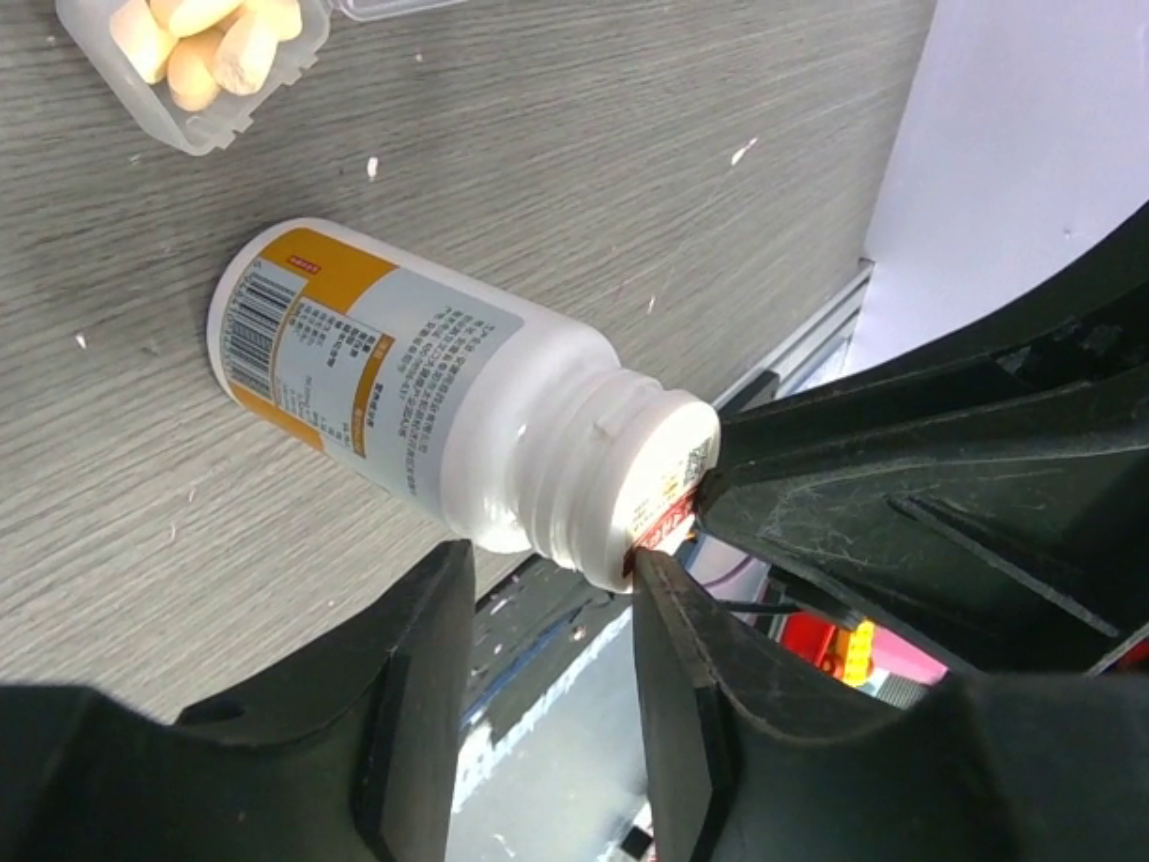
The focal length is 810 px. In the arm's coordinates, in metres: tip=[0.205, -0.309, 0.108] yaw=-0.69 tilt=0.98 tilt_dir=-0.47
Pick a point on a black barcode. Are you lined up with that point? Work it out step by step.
Black barcode: pixel (261, 301)
Going straight down, the gripper lands at: (264, 409)
Error right in the picture ≈ 0.003 m
Error up in the picture ≈ 0.027 m
Picture right, in the arm's axes = (cos(yaw), sin(yaw)) = (cos(-0.69), sin(-0.69)) = (0.771, -0.637)
Picture up, in the arm's axes = (-sin(yaw), cos(yaw)) = (0.637, 0.771)
Move = error right · picture right + error up · picture up = 0.003 · (0.771, -0.637) + 0.027 · (0.637, 0.771) = (0.020, 0.019) m
Target = tip + move = (0.205, -0.309) + (0.020, 0.019) = (0.225, -0.290) m
Distance to move = √(0.020² + 0.019²) = 0.028 m
Lined up (within 0.02 m)? 0.028 ≥ 0.02, so no
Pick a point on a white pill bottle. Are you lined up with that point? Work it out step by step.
White pill bottle: pixel (427, 376)
Going straight down, the gripper lands at: (264, 409)
Error right in the picture ≈ 0.002 m
Error up in the picture ≈ 0.028 m
Picture right, in the arm's axes = (cos(yaw), sin(yaw)) = (cos(-0.69), sin(-0.69)) = (0.771, -0.637)
Picture up, in the arm's axes = (-sin(yaw), cos(yaw)) = (0.637, 0.771)
Move = error right · picture right + error up · picture up = 0.002 · (0.771, -0.637) + 0.028 · (0.637, 0.771) = (0.019, 0.020) m
Target = tip + move = (0.205, -0.309) + (0.019, 0.020) = (0.224, -0.289) m
Distance to move = √(0.019² + 0.020²) = 0.028 m
Lined up (within 0.02 m)? 0.028 ≥ 0.02, so no
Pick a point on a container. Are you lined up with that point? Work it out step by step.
Container: pixel (207, 130)
Going straight down, the gripper lands at: (264, 409)
Error right in the picture ≈ 0.002 m
Error up in the picture ≈ 0.062 m
Picture right, in the arm's axes = (cos(yaw), sin(yaw)) = (cos(-0.69), sin(-0.69)) = (0.771, -0.637)
Picture up, in the arm's axes = (-sin(yaw), cos(yaw)) = (0.637, 0.771)
Move = error right · picture right + error up · picture up = 0.002 · (0.771, -0.637) + 0.062 · (0.637, 0.771) = (0.041, 0.047) m
Target = tip + move = (0.205, -0.309) + (0.041, 0.047) = (0.246, -0.262) m
Distance to move = √(0.041² + 0.047²) = 0.062 m
Lined up (within 0.02 m)? 0.062 ≥ 0.02, so no
